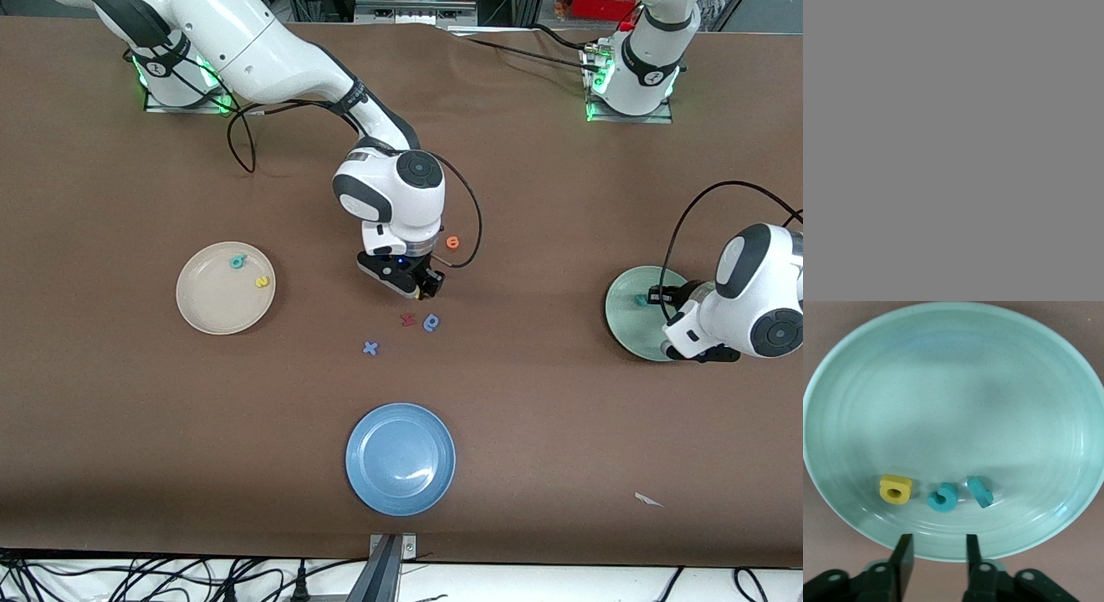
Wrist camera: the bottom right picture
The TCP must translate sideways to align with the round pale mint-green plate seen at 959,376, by 13 millimetres right.
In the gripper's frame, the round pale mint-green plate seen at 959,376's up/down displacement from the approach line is 111 millimetres up.
